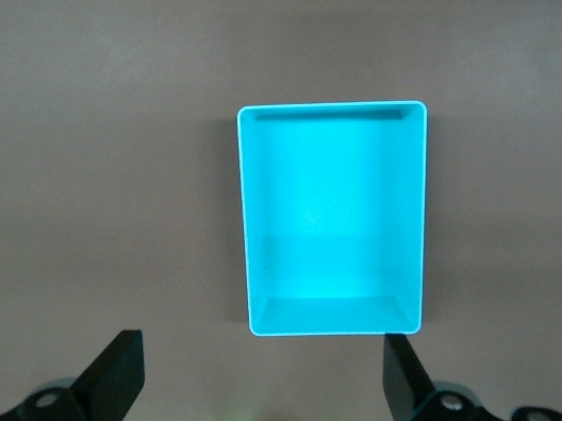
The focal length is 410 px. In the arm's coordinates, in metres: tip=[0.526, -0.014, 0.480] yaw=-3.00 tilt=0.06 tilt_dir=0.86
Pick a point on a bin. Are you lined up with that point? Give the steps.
Bin: pixel (332, 106)
Where the gripper would land: (299, 182)
Error right in the image ≈ 0.046 m
Error up in the image ≈ 0.111 m
Image right, in the arm's axes = (cos(yaw), sin(yaw)) = (cos(-3.00), sin(-3.00)) = (-0.990, -0.141)
Image up, in the arm's axes = (-sin(yaw), cos(yaw)) = (0.141, -0.990)
Move = error right × image right + error up × image up = 0.046 × (-0.990, -0.141) + 0.111 × (0.141, -0.990) = (-0.030, -0.116) m
Goal = tip + move = (0.526, -0.014) + (-0.030, -0.116) = (0.496, -0.130) m
Length of the move = √((-0.030)² + (-0.116)²) = 0.120 m
Lined up (within 0.02 m)? 0.120 ≥ 0.02, so no
